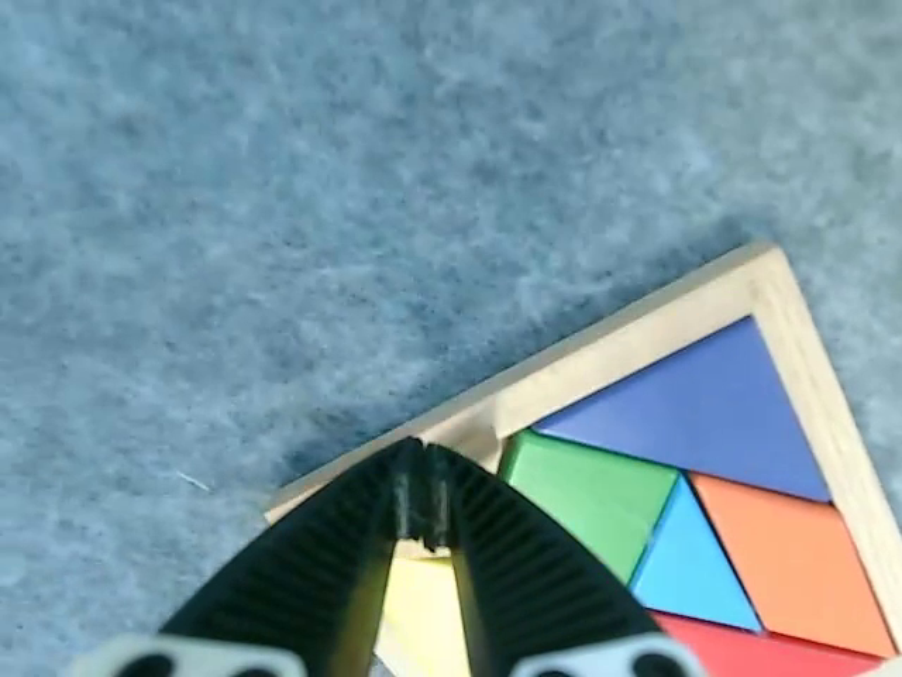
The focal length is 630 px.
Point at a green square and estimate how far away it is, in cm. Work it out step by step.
Location: (606, 497)
Opposite edges: (503, 460), (653, 527)
Apparent span = √((653 - 503)² + (527 - 460)²) = 164 px
Physical span ≈ 3.7 cm
Depth = focal length · physical span / apparent span = 630 · 3.7 / 164 = 14.2 cm
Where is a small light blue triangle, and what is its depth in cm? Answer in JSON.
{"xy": [684, 577], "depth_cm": 14.4}
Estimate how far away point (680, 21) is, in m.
0.113
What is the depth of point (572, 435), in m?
0.132
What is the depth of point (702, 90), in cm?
11.7
